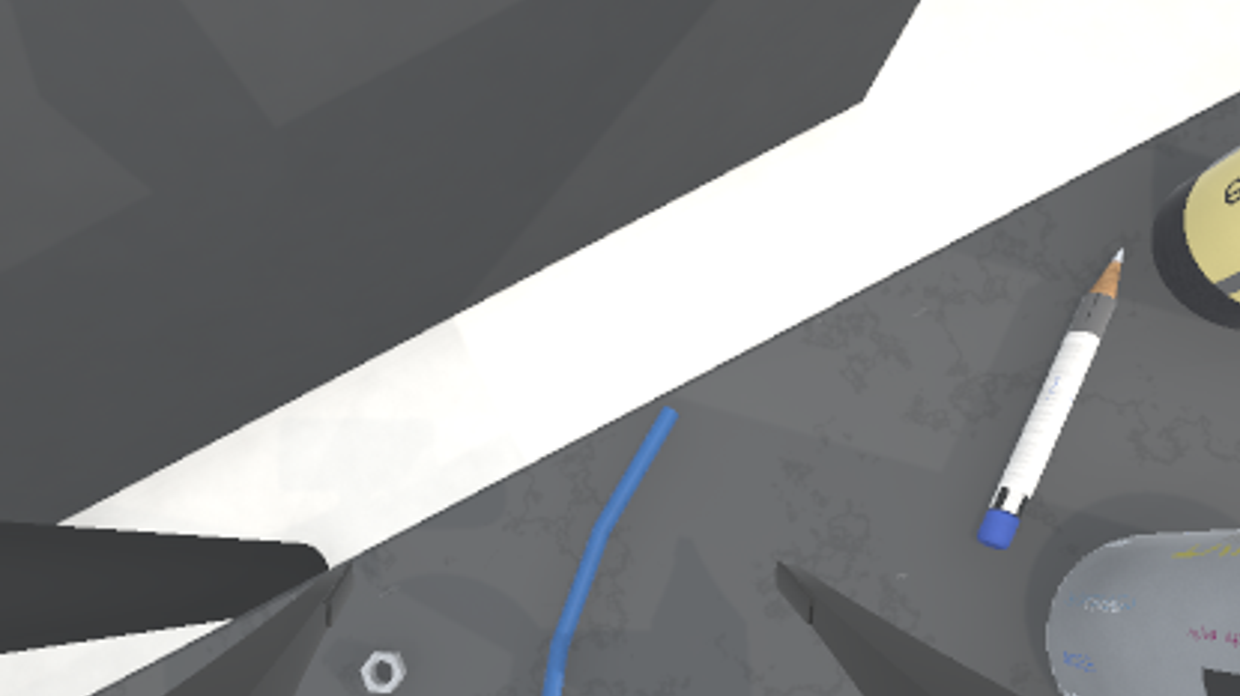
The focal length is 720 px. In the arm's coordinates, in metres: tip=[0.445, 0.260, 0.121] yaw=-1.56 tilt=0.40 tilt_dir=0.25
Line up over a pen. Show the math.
Pen: pixel (1050, 410)
Where the gripper would land: (575, 571)
Gap right in the image ≈ 0.160 m
Gap up in the image ≈ 0.052 m
Image right, in the arm's axes = (cos(yaw), sin(yaw)) = (cos(-1.56), sin(-1.56)) = (0.011, -1.000)
Image up, in the arm's axes = (-sin(yaw), cos(yaw)) = (1.000, 0.011)
Move = gap right × image right + gap up × image up = 0.160 × (0.011, -1.000) + 0.052 × (1.000, 0.011) = (0.054, -0.159) m
Goal = tip + move = (0.445, 0.260) + (0.054, -0.159) = (0.499, 0.101) m
Length of the move = √(0.054² + (-0.159)²) = 0.168 m
Lined up before moving (within 0.02 m)? 0.168 ≥ 0.02, so no
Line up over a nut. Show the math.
Nut: pixel (372, 670)
Where the gripper would land: (575, 571)
Gap right in the image ≈ -0.071 m
Gap up in the image ≈ -0.034 m
Image right, in the arm's axes = (cos(yaw), sin(yaw)) = (cos(-1.56), sin(-1.56)) = (0.011, -1.000)
Image up, in the arm's axes = (-sin(yaw), cos(yaw)) = (1.000, 0.011)
Move = gap right × image right + gap up × image up = -0.071 × (0.011, -1.000) + (-0.034) × (1.000, 0.011) = (-0.035, 0.071) m
Goal = tip + move = (0.445, 0.260) + (-0.035, 0.071) = (0.410, 0.331) m
Length of the move = √((-0.035)² + 0.071²) = 0.079 m
Lined up before moving (within 0.02 m)? 0.079 ≥ 0.02, so no
